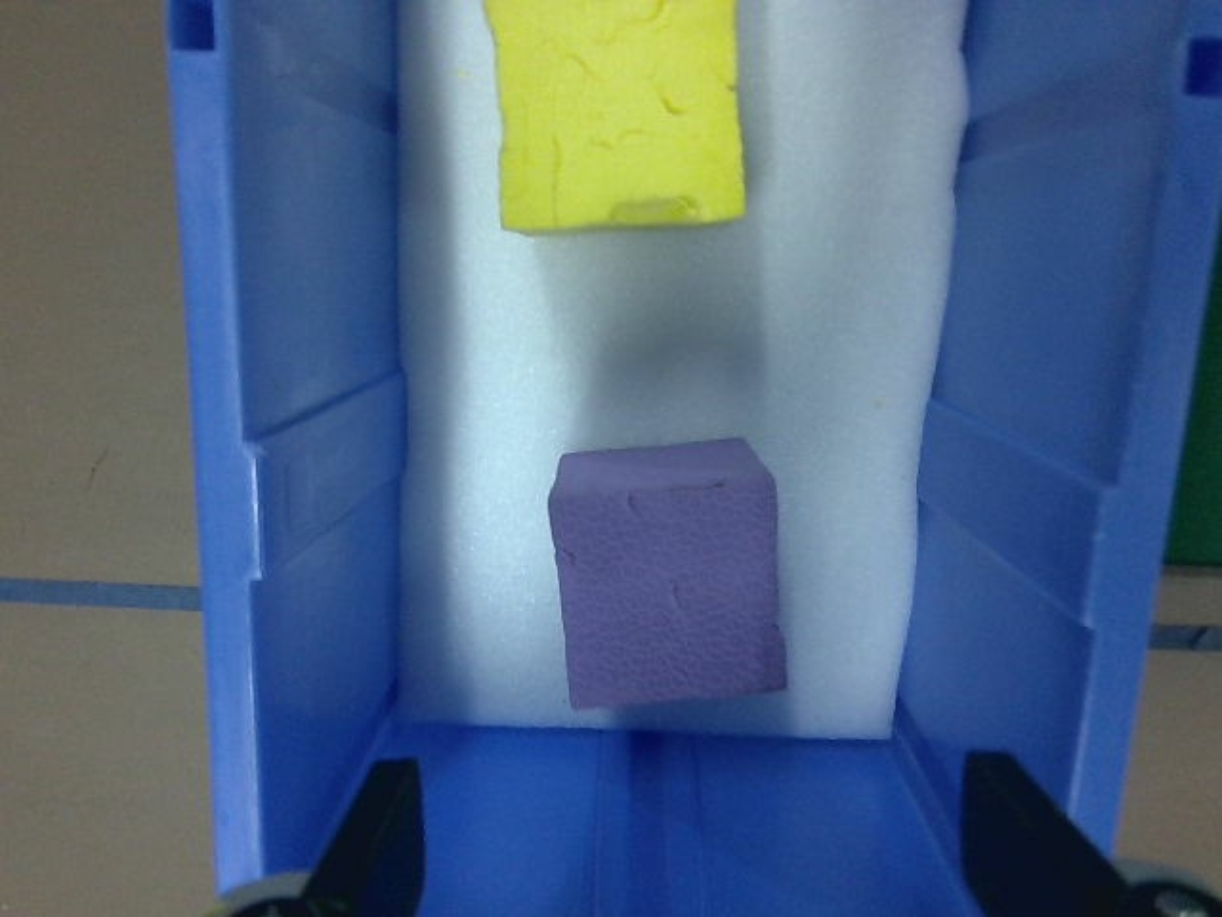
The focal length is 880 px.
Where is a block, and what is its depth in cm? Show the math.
Pixel: (663, 533)
Endpoints: (559, 583), (776, 564)
Apparent size = √((776 - 559)² + (583 - 564)²) = 218 px
Physical size ≈ 5.7 cm
Depth = focal length · physical size / apparent size = 880 · 5.7 / 218 = 23.0 cm
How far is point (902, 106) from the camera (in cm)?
26.1
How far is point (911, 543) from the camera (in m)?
0.291
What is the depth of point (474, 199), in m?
0.272
